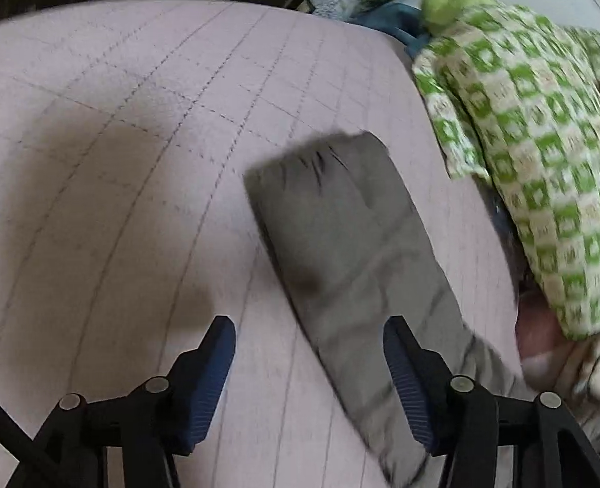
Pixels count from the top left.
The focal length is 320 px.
I'm checking: pixel <85, 383> further than 0.05 metres from the camera? (Y/N)
Y.
How far into the scene is pixel <128, 204>, counting from the camera? Use a full sentence.
Pixel <128, 204> is at a depth of 0.13 metres.
How big is the depth gap between pixel <152, 93> and pixel <451, 393>? Use a full sentence.
How much farther pixel <152, 93> is than pixel <451, 393> from the camera: 0.09 metres.
How big is the depth gap between pixel <490, 109> and pixel <128, 343>? Use a full sentence.
The range offset of pixel <490, 109> beyond pixel <128, 343> is 0.20 metres.
What's the spatial distance between pixel <85, 383> and pixel <451, 393>? Use a full sentence.
Pixel <451, 393> lies at a distance from pixel <85, 383> of about 0.13 metres.
